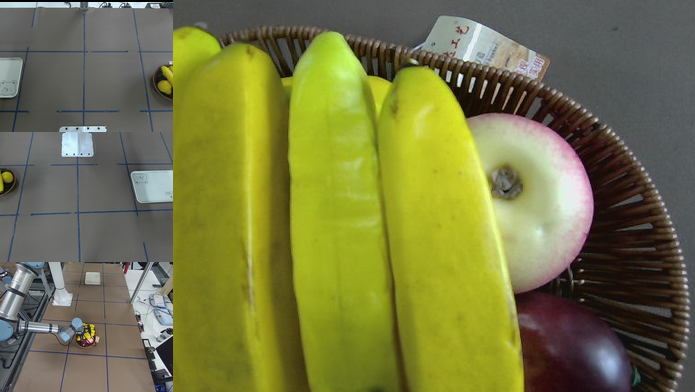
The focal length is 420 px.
which farther the dark plum located at (570,356) or the surface at (336,336): the dark plum located at (570,356)
which farther the pink-white apple located at (533,193) or the surface at (356,342): the pink-white apple located at (533,193)
which farther the surface at (596,171) or the surface at (494,183): the surface at (596,171)
which farther the surface at (570,340) or the surface at (532,53): the surface at (532,53)
the surface at (374,4) depth estimate: 261 millimetres
distance from the dark plum located at (570,356) to the pink-white apple located at (533,193): 69 millimetres
